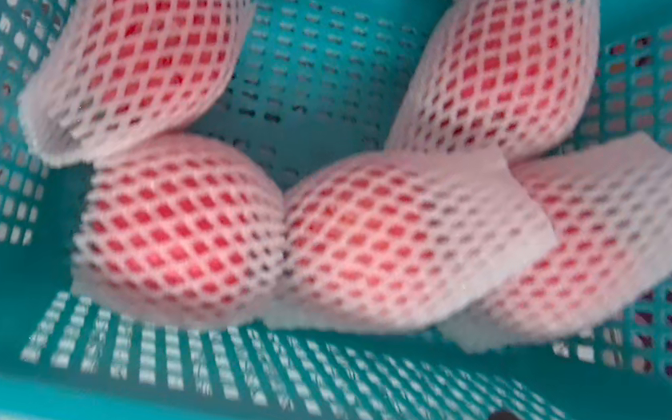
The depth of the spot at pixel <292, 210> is 26 cm.
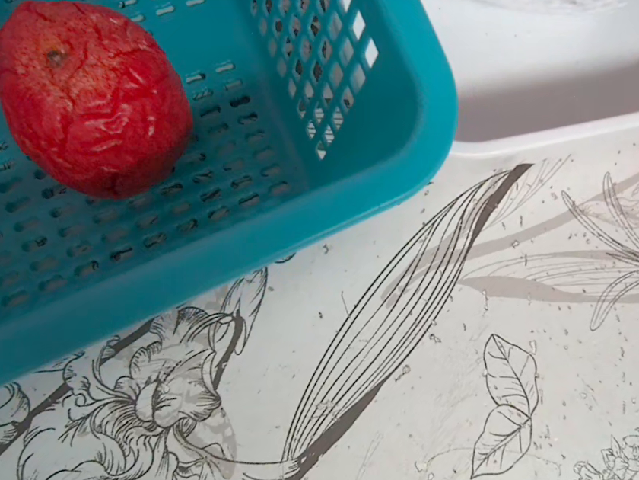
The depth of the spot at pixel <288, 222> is 15 cm.
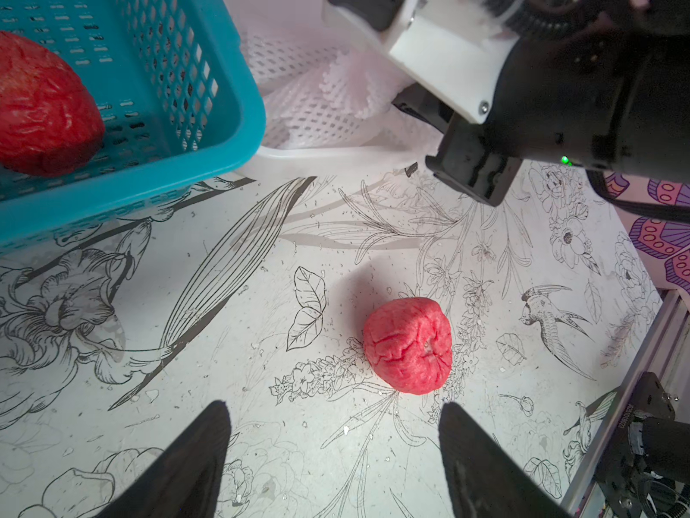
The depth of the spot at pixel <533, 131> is 14 cm.
